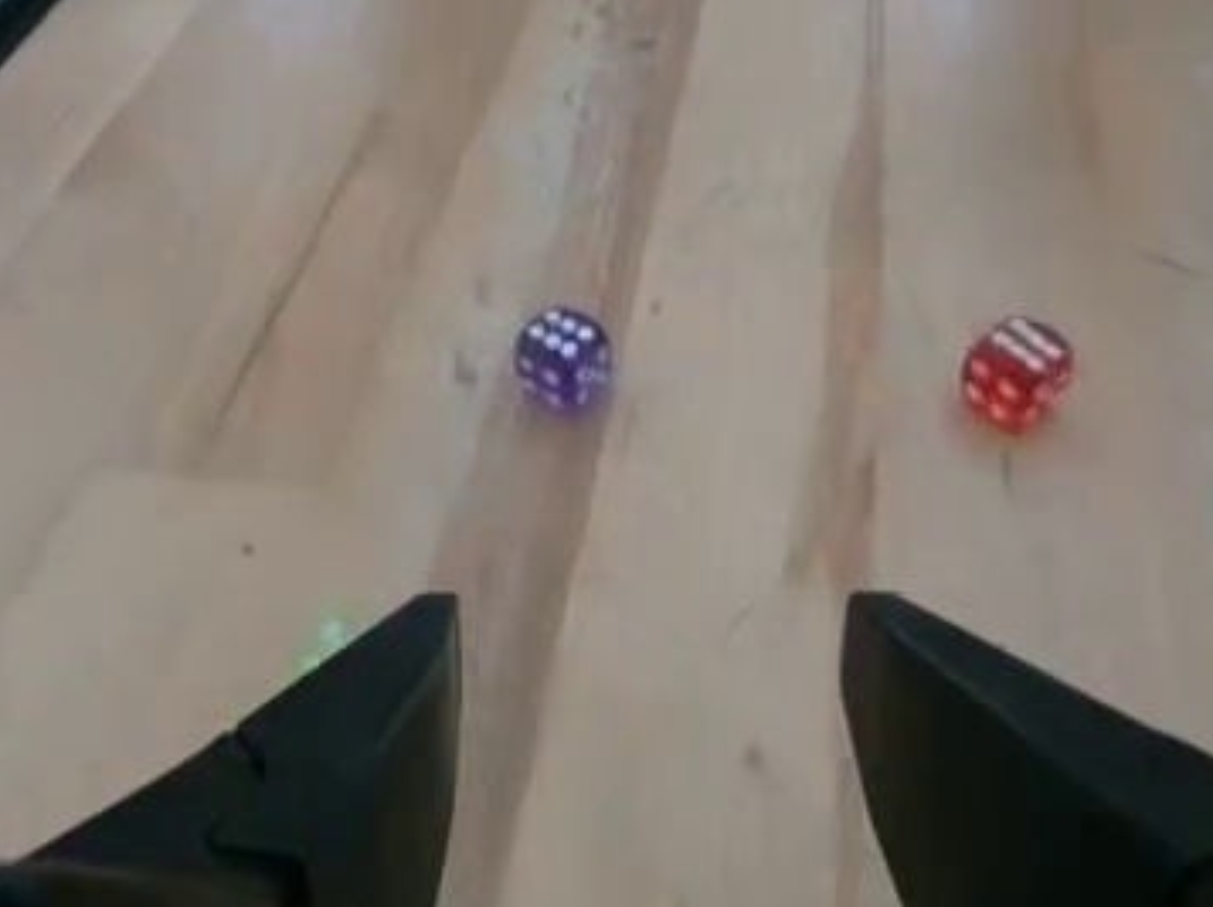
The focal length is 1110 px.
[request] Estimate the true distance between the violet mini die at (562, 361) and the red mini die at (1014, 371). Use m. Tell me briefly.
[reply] Straight line: 0.079 m.
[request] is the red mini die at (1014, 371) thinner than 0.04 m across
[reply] yep
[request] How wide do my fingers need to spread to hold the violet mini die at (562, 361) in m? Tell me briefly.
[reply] Looks like 0.017 m.
